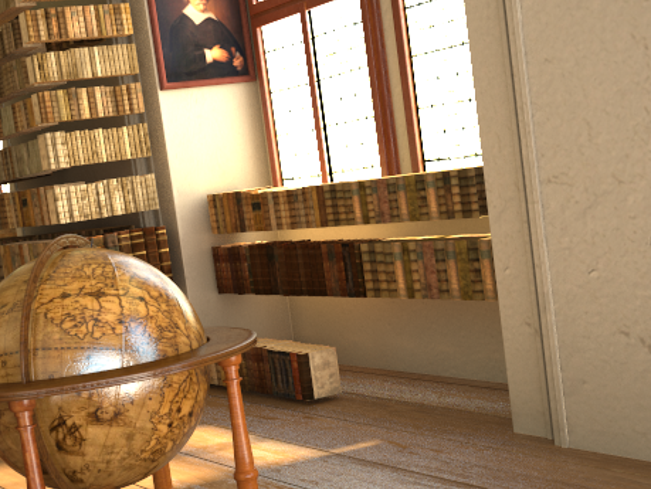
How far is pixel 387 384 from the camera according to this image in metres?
8.77

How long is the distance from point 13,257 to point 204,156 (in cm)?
194

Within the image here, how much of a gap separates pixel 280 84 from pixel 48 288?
236 inches

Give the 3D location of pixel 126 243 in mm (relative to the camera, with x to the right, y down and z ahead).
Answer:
(-1538, -10, 9699)

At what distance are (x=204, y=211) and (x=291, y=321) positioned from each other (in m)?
1.20

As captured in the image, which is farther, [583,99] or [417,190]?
[417,190]

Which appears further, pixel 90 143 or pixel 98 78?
pixel 98 78

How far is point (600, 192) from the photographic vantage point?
5912 millimetres

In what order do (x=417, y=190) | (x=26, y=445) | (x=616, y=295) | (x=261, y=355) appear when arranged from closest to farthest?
(x=26, y=445)
(x=616, y=295)
(x=417, y=190)
(x=261, y=355)

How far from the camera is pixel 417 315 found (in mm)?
8993

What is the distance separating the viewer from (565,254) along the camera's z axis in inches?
243

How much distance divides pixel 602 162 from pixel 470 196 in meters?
1.48

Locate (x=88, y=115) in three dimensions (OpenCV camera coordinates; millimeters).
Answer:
(-1813, -984, 9641)

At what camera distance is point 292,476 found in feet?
21.1

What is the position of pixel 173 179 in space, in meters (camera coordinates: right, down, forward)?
(-1.21, -0.51, 9.99)

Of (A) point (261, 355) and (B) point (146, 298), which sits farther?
(A) point (261, 355)

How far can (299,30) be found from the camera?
9.73 metres

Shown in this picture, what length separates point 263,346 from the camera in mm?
8819

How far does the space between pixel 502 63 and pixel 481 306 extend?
230 cm

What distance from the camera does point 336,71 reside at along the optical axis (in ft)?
30.8

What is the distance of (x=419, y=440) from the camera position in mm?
6920

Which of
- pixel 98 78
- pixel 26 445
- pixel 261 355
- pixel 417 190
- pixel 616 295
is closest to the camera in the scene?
pixel 26 445

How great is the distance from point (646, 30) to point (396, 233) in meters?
3.71
